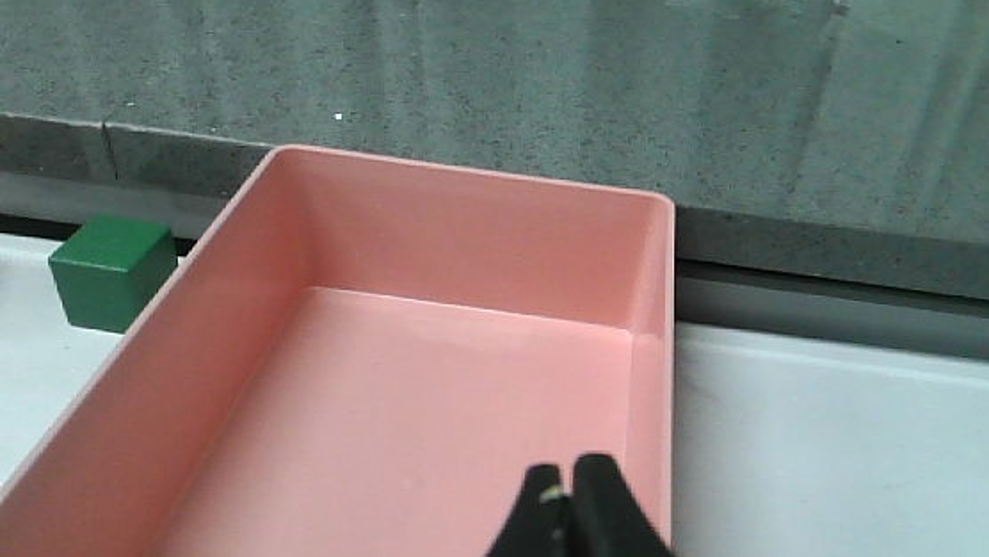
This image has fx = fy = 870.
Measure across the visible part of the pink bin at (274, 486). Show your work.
Real size ≈ 24.1 cm
Opposite edges: (45, 440), (669, 440)
Apparent size = 669 - 45 = 624 px
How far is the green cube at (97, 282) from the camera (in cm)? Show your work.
Real size ≈ 7.2 cm
Opposite edges: (66, 314), (155, 224)
Apparent size = √((155 - 66)² + (314 - 224)²) = 127 px
Depth = focal length · real size / apparent size = 870 · 7.2 / 127 = 49.3 cm
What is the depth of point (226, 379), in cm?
47.0
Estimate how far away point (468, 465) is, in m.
0.462
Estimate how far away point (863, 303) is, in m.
0.564
